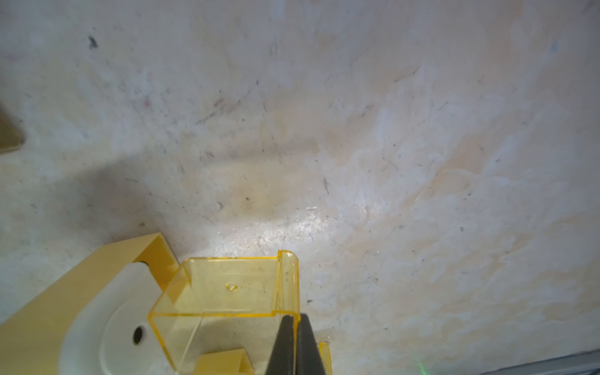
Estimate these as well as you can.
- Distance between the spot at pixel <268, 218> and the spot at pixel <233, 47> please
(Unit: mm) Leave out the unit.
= 98
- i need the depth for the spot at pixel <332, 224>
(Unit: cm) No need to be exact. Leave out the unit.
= 15
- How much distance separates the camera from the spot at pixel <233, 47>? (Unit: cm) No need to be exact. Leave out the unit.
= 11
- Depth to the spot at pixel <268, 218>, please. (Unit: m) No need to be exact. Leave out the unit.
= 0.15
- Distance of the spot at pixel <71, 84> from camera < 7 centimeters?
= Nope
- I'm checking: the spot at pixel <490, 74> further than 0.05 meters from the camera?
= Yep
